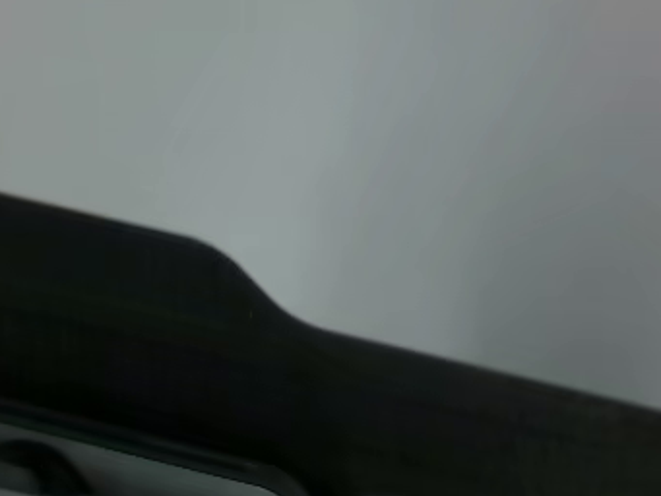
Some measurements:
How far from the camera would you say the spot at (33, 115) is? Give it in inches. 19.4
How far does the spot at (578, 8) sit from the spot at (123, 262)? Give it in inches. 25.0
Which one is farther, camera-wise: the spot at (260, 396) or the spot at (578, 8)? spot at (260, 396)
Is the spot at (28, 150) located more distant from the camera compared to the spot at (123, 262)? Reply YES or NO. NO
